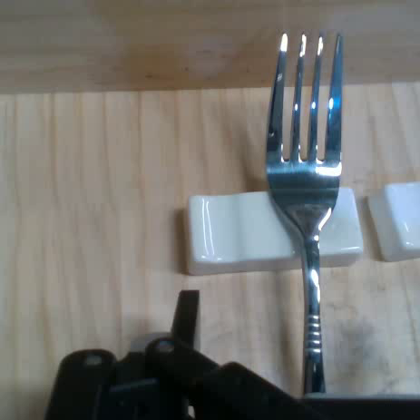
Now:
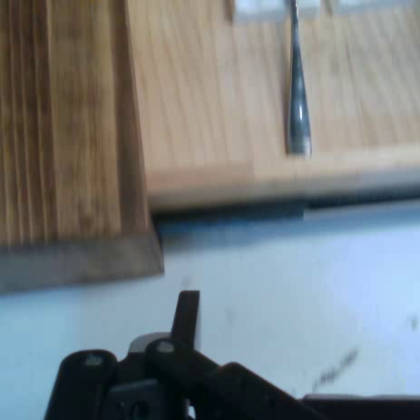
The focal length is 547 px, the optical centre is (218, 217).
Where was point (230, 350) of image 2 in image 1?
out of view
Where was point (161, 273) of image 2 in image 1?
out of view
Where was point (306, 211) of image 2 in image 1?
out of view
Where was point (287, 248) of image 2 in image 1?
out of view
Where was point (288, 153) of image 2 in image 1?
out of view
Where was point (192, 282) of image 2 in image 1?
out of view
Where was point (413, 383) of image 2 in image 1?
out of view
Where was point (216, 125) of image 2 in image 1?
out of view
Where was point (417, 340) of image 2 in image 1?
out of view
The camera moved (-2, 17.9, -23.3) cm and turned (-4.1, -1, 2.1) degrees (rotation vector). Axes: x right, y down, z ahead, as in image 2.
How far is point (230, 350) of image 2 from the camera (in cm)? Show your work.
In image 1: out of view, so can't triangulate
Depth by eye ≈ 41.2 cm
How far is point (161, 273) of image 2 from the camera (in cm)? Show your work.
In image 1: out of view, so can't triangulate
Depth by eye ≈ 42.9 cm
